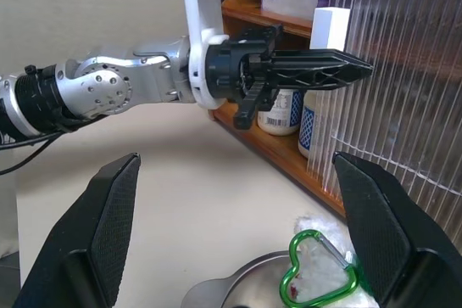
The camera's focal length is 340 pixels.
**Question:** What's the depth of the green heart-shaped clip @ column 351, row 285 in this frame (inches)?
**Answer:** About 6.9 in.

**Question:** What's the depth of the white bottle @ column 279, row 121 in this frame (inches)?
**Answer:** About 15.5 in.

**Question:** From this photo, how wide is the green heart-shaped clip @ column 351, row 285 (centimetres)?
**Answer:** Close to 4.2 cm.

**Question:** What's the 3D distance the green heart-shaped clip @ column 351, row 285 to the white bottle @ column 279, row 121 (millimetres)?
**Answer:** Somewhere around 241 mm.

